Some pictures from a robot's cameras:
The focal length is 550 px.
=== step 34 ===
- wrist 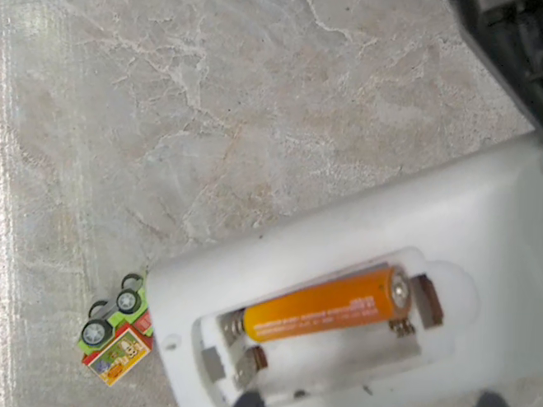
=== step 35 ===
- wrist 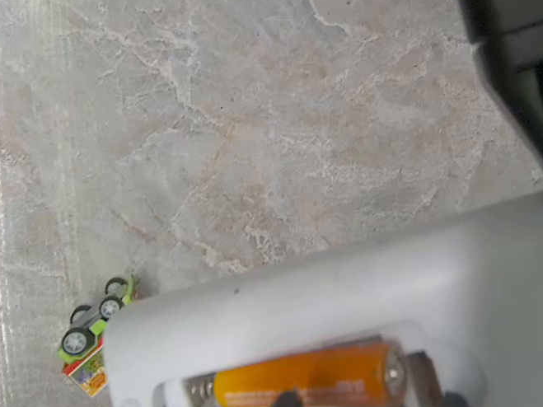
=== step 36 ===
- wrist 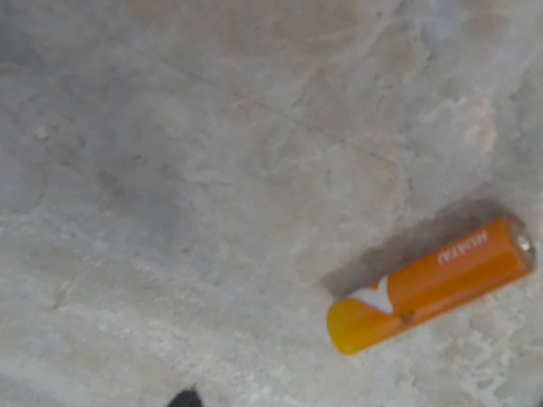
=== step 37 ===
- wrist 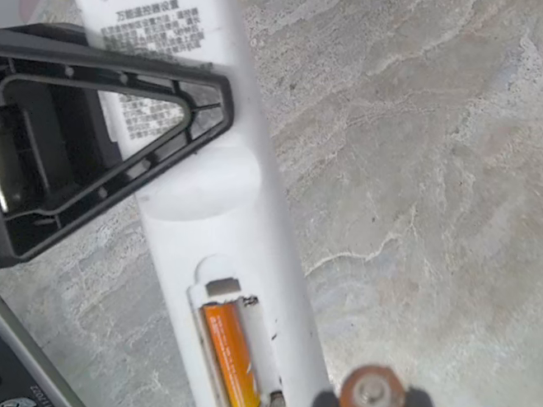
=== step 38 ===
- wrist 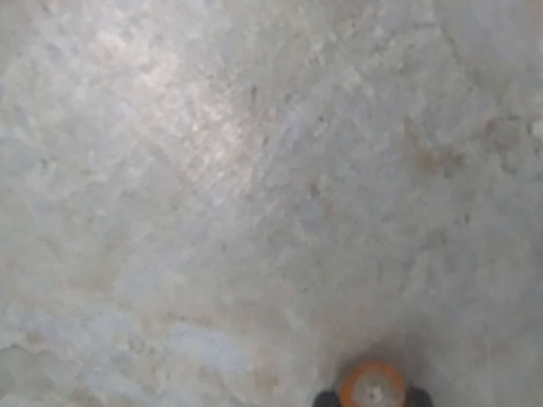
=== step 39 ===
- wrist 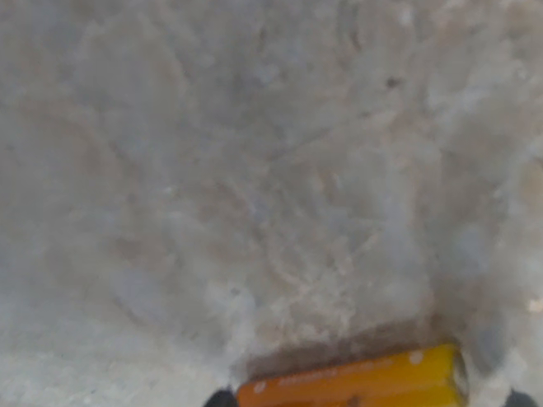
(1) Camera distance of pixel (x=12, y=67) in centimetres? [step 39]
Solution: 6.9cm
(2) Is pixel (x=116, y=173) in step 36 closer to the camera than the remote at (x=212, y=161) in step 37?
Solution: yep
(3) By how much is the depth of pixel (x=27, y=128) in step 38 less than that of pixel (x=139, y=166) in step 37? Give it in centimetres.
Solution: 9.2cm
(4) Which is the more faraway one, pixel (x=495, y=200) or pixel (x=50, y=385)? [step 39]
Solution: pixel (x=50, y=385)
